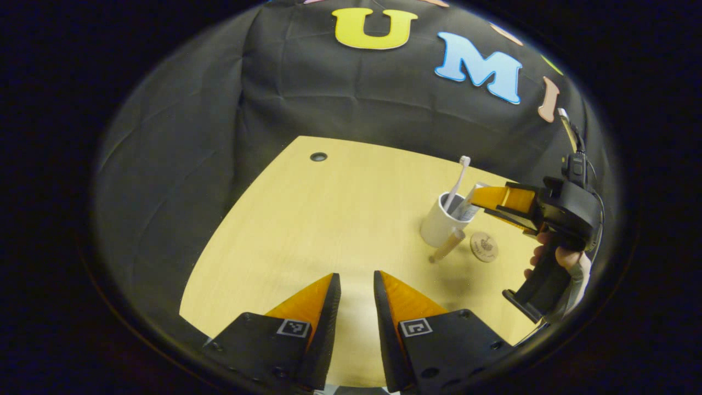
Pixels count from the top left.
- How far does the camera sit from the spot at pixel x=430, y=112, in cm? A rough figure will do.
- about 55 centimetres
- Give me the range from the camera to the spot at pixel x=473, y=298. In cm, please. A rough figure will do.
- about 22 centimetres
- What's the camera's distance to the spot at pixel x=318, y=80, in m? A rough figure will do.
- about 0.53 metres
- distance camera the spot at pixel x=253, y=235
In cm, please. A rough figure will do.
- about 32 centimetres
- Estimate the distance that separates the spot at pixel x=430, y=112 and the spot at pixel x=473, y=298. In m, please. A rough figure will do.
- about 0.69 metres
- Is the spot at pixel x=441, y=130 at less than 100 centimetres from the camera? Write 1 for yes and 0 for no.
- 1
